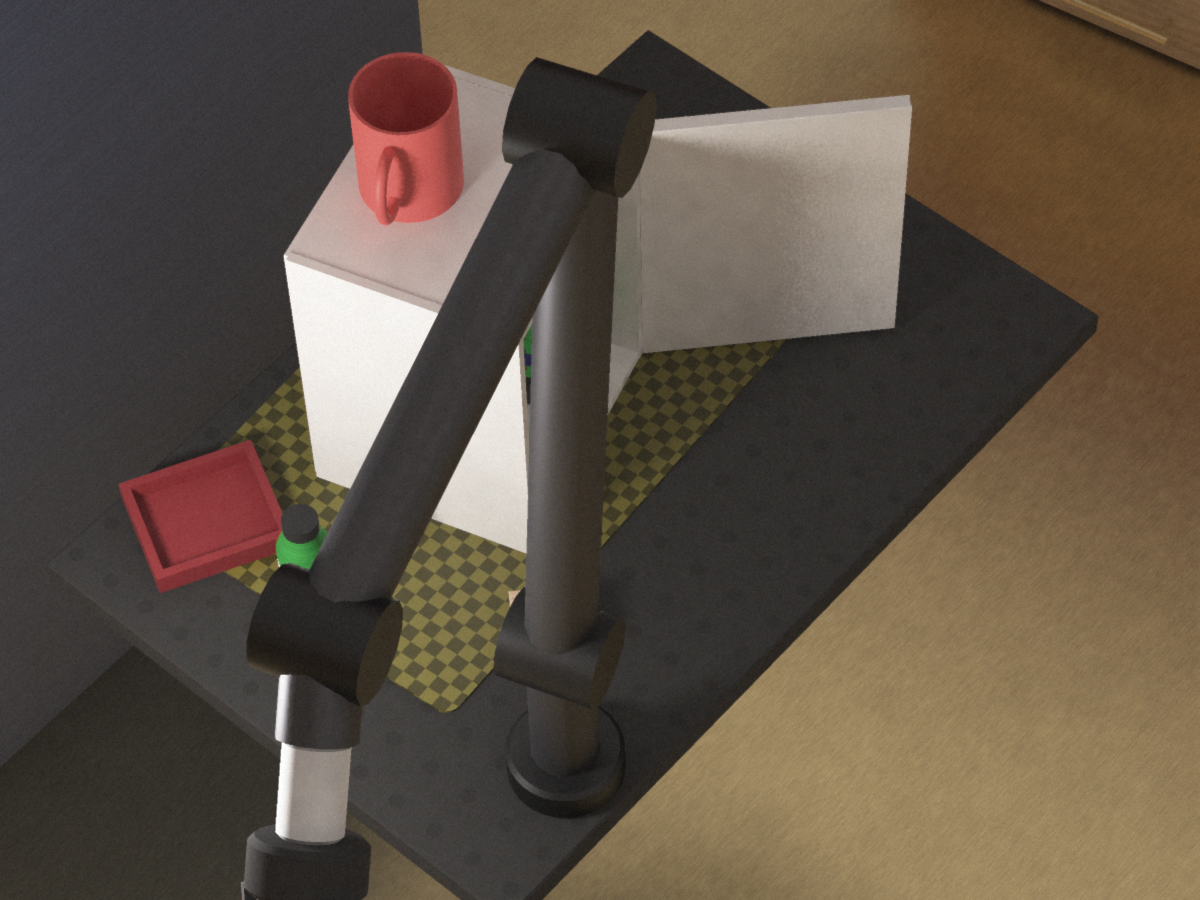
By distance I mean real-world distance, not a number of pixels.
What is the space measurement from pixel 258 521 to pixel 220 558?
0.058m

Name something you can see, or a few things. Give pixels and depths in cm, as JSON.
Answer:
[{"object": "tray", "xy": [204, 515], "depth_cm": 302.5}]

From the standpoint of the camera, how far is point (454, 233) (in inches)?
111.00

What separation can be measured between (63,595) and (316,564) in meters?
1.434

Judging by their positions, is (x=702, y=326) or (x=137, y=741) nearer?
(x=702, y=326)

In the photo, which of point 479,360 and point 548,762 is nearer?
point 479,360

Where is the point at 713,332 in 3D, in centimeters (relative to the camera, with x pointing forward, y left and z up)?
(310.0, -9.7, 10.1)

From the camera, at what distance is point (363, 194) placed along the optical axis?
283.1 cm

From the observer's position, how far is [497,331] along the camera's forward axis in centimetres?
231.6

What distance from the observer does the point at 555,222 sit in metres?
2.316

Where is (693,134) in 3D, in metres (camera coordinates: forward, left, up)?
(2.882, -0.075, 0.252)

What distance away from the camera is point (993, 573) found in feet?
12.876

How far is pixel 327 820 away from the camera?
7.680 ft

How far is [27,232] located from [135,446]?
0.418m

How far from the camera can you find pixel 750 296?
3065 millimetres

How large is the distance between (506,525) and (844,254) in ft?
1.199

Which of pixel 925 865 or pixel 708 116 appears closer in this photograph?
pixel 708 116

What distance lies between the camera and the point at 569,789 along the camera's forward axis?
283.3cm
